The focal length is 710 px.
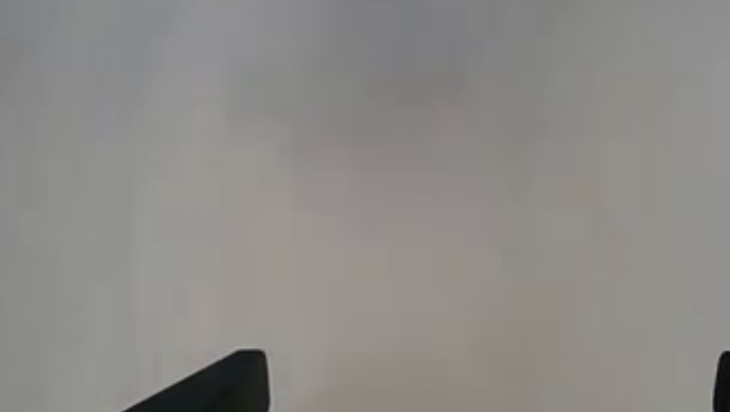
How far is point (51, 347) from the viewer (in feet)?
0.857

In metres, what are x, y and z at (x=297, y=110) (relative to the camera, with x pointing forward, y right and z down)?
(0.286, -0.026, -0.037)

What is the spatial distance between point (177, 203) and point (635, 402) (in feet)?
0.625

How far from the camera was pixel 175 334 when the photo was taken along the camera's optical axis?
10.35 inches

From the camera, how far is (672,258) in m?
0.272

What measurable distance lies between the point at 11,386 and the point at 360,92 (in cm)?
17.1

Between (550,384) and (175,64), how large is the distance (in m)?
0.193

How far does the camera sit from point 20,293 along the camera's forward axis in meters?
0.266

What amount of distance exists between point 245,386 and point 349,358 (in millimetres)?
168

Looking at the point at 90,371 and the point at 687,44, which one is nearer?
the point at 90,371

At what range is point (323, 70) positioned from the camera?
29.0 centimetres

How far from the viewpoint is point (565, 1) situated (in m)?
0.300

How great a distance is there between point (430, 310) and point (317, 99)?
3.75 inches

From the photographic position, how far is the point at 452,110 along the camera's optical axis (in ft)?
0.940

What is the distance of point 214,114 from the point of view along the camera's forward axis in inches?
11.22

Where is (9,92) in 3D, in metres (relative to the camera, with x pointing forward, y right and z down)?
(0.286, -0.138, -0.044)

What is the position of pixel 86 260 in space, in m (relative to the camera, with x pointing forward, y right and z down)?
(0.270, -0.104, 0.021)

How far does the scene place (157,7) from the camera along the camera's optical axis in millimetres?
297

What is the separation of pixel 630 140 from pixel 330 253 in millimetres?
130
